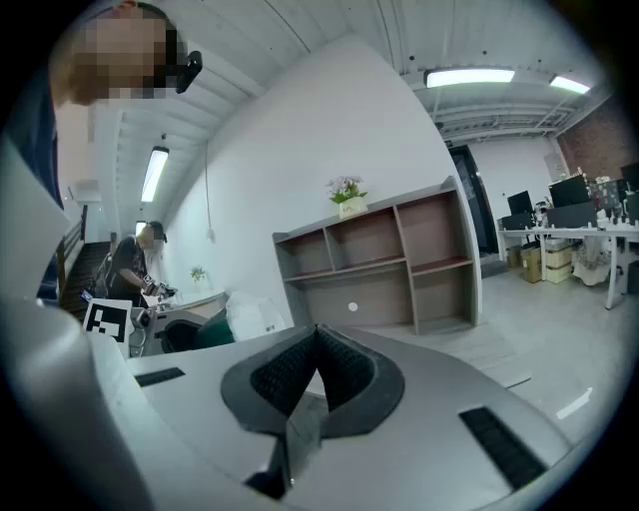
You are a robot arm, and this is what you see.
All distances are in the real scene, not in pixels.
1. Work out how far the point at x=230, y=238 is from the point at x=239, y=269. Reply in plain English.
The estimated distance from the point at x=239, y=269 to the point at x=230, y=238 is 29.7 cm.
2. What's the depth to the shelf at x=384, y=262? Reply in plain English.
The camera sees the shelf at x=384, y=262 at a depth of 58.7 cm.
